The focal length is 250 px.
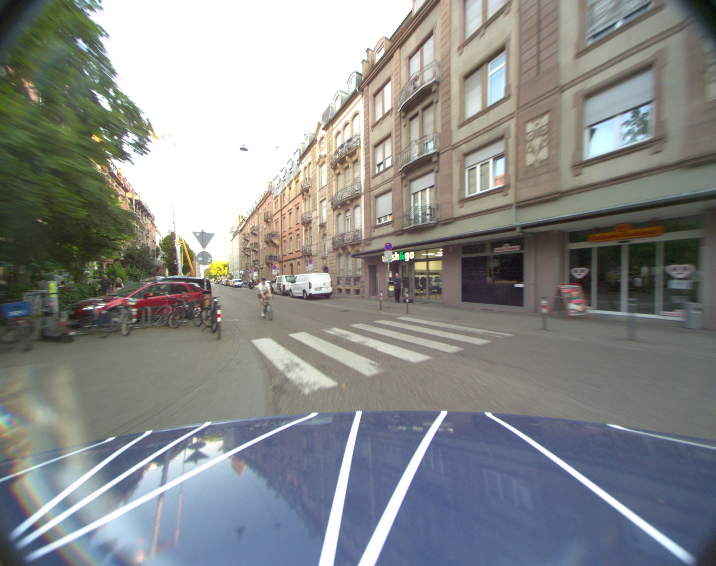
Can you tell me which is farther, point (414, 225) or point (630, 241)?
point (414, 225)

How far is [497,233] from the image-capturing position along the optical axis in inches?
359

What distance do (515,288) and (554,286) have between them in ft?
4.00

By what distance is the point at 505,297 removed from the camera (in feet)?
33.1

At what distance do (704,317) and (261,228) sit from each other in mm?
52007

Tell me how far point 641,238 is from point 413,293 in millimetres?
8934

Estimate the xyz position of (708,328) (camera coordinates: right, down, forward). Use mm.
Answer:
(8390, 1015, 6034)

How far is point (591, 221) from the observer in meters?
7.00

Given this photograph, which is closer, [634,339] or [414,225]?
[634,339]

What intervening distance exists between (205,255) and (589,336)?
1274 cm

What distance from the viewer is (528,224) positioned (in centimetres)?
947

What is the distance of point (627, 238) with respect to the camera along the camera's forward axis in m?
7.47

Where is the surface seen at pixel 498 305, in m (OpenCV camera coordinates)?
(5.70, 0.81, 10.32)

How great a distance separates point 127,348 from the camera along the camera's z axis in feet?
20.2

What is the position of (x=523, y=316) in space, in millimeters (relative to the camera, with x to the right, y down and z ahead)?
(6083, 1136, 9303)

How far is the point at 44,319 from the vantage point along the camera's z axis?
6.19 metres

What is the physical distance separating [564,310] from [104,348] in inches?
511

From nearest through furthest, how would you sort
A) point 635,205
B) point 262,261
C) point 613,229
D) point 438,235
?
point 635,205 → point 613,229 → point 438,235 → point 262,261

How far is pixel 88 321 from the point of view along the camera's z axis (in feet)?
23.2

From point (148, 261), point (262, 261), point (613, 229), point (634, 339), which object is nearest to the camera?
point (634, 339)

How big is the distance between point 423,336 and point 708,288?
6787mm

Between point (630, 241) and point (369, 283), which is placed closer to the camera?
point (630, 241)

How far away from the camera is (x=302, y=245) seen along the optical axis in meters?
30.0
